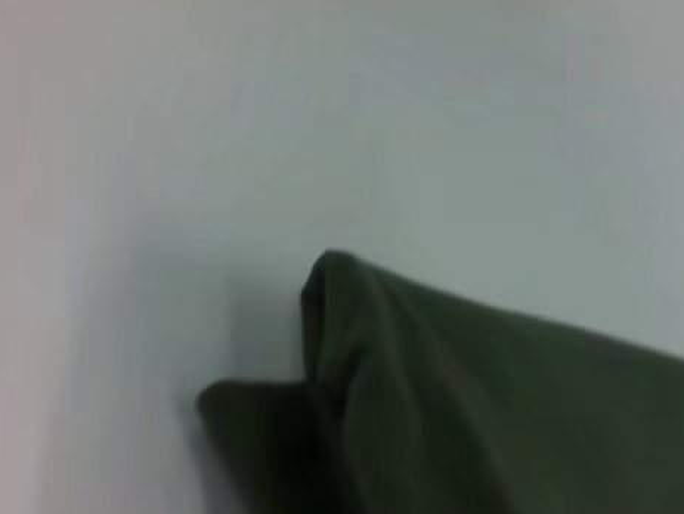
Please tell me the depth of the point at <121, 76> as seen from the camera. Looks like 28.2 cm.
Check whether the point at <243, 108> lies at a greater depth than the point at <158, 408>. yes
Which sits closer to the camera, the point at <393, 232> or the point at <607, 81>, in this frame? That's the point at <393, 232>.
Which is closer: the point at <281, 198>, the point at <616, 79>? The point at <281, 198> is in front.
